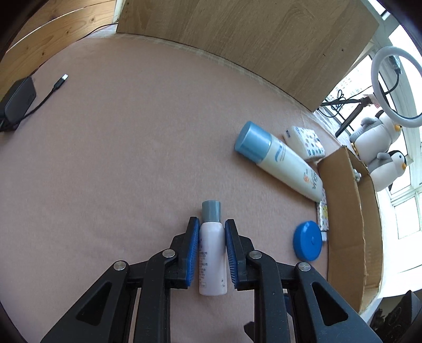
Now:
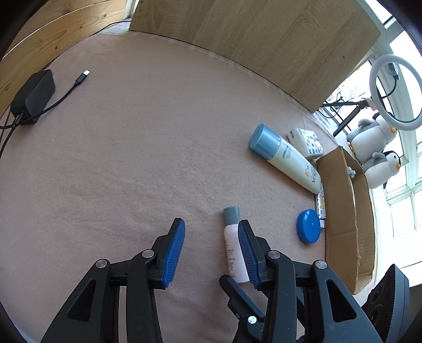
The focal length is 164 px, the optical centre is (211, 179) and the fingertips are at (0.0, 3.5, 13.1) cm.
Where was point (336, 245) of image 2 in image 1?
[340, 260]
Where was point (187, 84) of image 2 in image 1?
[167, 83]
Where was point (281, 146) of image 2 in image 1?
[273, 147]
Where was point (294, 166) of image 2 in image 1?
[289, 169]
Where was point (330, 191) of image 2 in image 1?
[334, 198]
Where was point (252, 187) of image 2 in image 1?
[237, 198]
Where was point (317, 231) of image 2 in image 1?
[318, 246]
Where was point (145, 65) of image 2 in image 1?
[125, 66]
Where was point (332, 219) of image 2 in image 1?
[336, 230]
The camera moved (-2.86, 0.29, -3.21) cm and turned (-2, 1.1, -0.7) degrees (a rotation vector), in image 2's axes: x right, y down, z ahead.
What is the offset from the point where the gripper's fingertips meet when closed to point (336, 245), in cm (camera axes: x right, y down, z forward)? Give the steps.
Same point in image 1: (340, 260)
Lens distortion: too large to triangulate
Depth by eye ≈ 20.0 cm
Right of the camera ≈ 21.3 cm
Down from the camera ≈ 11.2 cm
From the fingertips = (right, down, depth) - fingertips = (21.3, 11.2, 20.0) - (0.0, 3.5, 13.1) = (21.3, 7.7, 6.9) cm
Between the fingers? no
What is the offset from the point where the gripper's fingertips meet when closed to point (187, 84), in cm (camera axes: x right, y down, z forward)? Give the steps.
Same point in image 1: (167, 83)
Lens distortion: too large to triangulate
Depth by eye ≈ 22.6 cm
Right of the camera ≈ -3.7 cm
Down from the camera ≈ -15.0 cm
From the fingertips = (right, down, depth) - fingertips = (-3.7, -15.0, 22.6) - (0.0, 3.5, 13.1) = (-3.7, -18.5, 9.5) cm
Between the fingers? no
